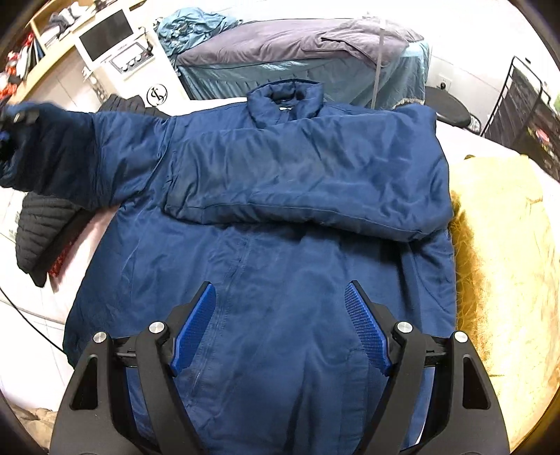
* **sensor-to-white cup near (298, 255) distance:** No white cup visible.
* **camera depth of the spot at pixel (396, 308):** 0.197 meters.
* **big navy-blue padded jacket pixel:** (273, 217)
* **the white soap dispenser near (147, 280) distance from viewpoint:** White soap dispenser not found.
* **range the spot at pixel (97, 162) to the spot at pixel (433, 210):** 0.521 meters.
